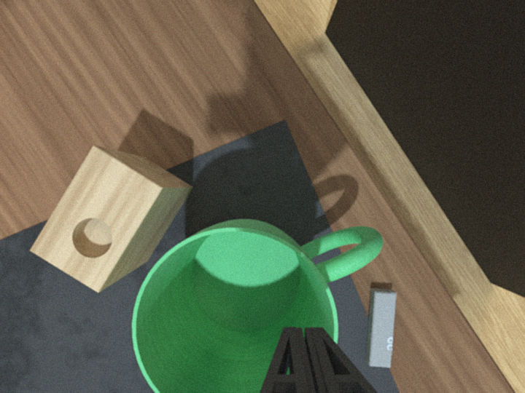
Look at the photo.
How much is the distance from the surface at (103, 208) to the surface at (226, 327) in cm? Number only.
11.8
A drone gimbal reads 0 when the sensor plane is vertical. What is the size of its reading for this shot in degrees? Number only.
88
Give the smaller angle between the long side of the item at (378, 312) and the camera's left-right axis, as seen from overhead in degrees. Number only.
86
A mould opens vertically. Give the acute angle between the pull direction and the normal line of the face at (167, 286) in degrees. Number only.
87
